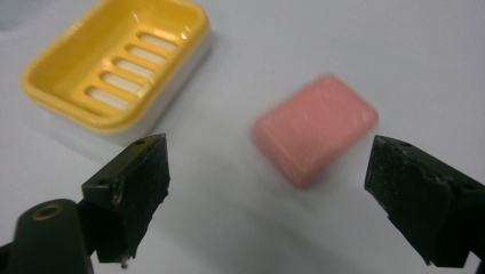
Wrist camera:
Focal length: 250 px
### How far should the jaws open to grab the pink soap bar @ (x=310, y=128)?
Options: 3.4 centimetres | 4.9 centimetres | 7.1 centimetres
4.9 centimetres

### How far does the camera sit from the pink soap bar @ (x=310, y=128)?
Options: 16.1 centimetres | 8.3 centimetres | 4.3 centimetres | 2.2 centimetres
16.1 centimetres

